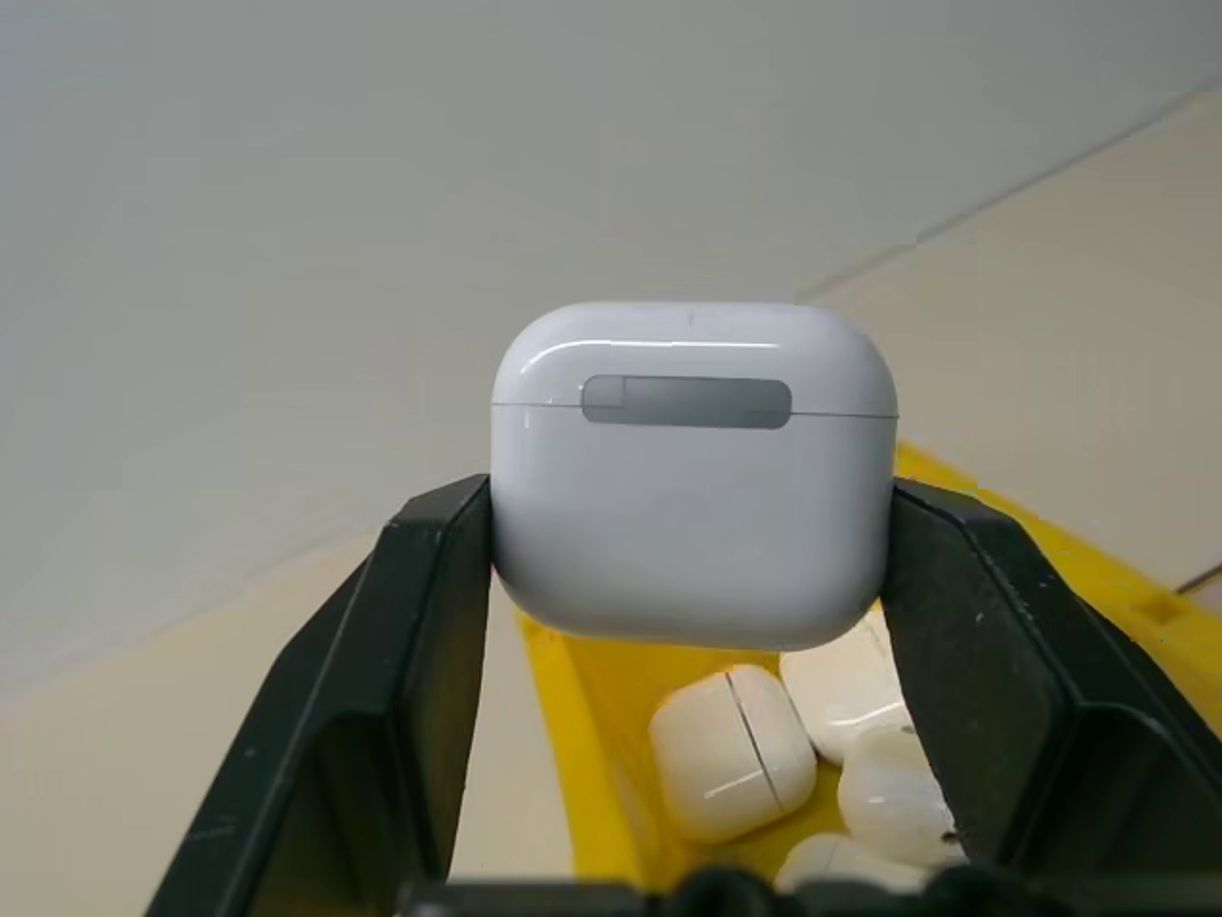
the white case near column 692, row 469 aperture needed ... 4.8 centimeters.
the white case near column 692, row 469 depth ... 8.7 centimeters.
